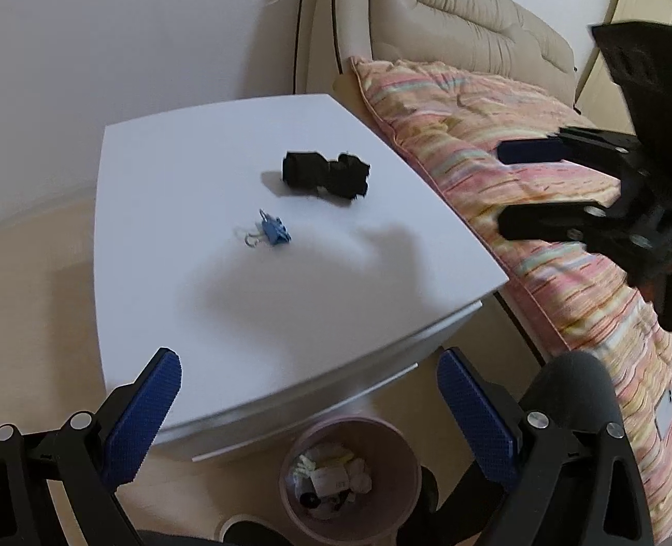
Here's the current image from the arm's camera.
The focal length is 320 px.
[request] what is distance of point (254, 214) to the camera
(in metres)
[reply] Maybe 0.265 metres.
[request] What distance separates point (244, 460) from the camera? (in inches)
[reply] Roughly 20.9 inches.
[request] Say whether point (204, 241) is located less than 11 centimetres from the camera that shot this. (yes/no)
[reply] no
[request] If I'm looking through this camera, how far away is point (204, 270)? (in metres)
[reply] Depth: 0.222 metres.
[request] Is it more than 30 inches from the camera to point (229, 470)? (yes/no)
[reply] no
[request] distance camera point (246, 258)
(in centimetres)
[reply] Roughly 23.6 centimetres from the viewpoint.
